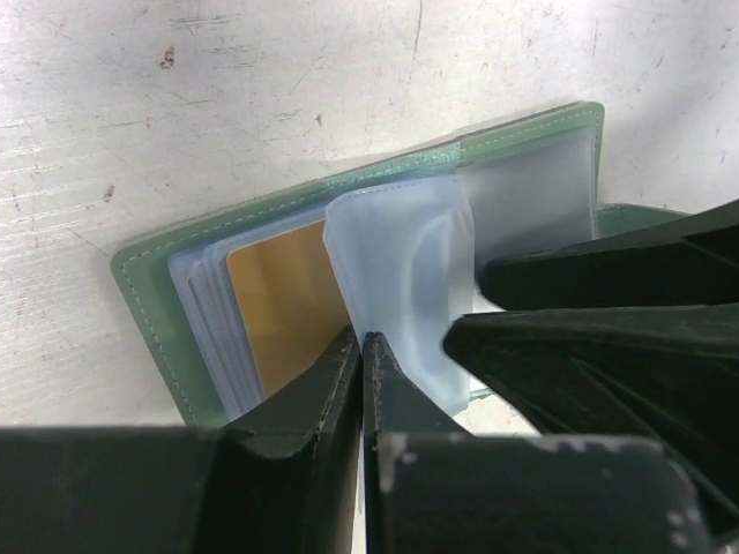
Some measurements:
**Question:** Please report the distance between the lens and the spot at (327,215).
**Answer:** The distance between the lens and the spot at (327,215) is 14.0 centimetres.

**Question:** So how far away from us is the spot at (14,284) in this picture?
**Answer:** The range from the camera to the spot at (14,284) is 11.6 centimetres.

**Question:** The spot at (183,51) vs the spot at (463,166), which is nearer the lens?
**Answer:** Checking the spot at (183,51) against the spot at (463,166), the one with less depth is the spot at (183,51).

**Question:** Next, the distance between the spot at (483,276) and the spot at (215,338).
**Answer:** Measured in 3D, the distance from the spot at (483,276) to the spot at (215,338) is 9.0 centimetres.

